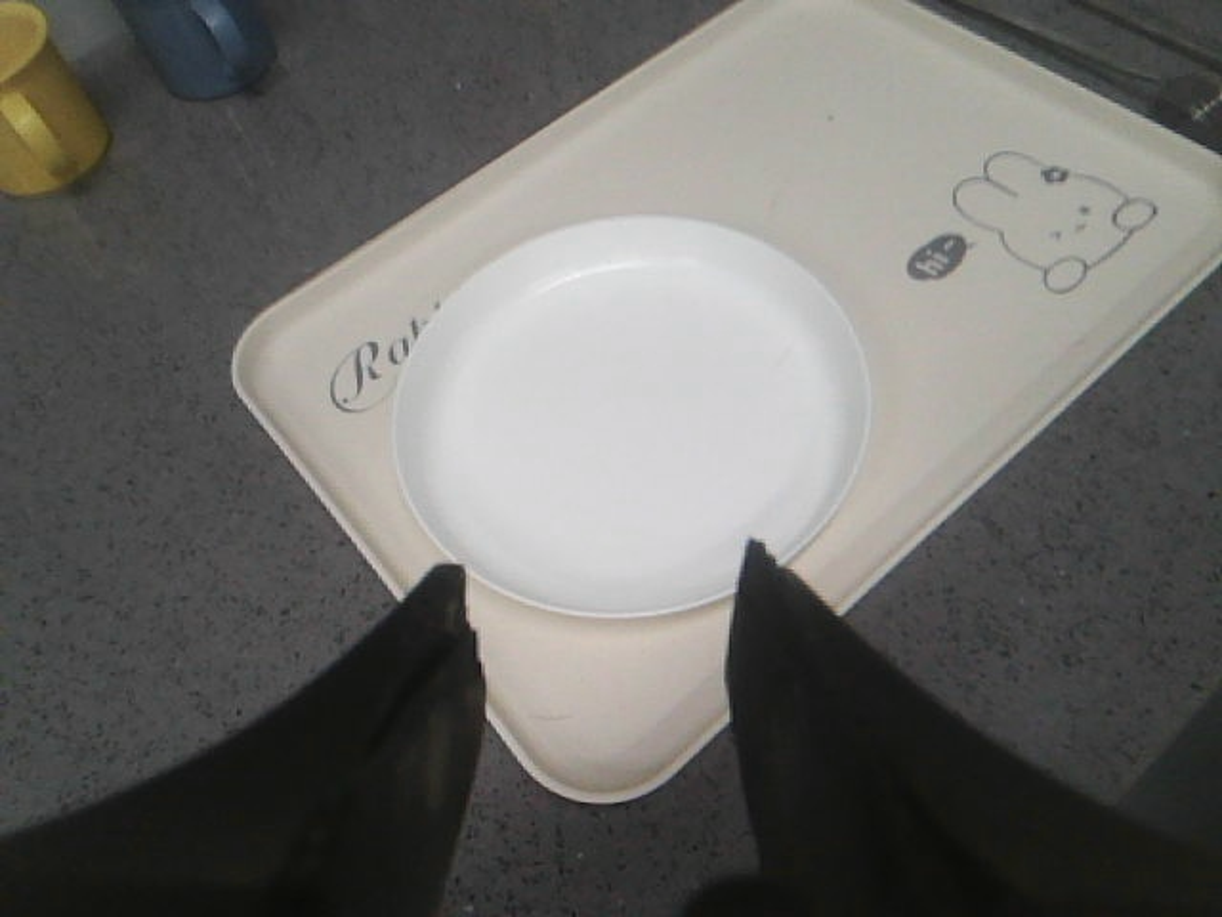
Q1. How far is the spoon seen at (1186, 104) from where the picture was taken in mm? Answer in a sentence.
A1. It's roughly 436 millimeters from the lens.

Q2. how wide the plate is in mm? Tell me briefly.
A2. 182 millimeters wide.

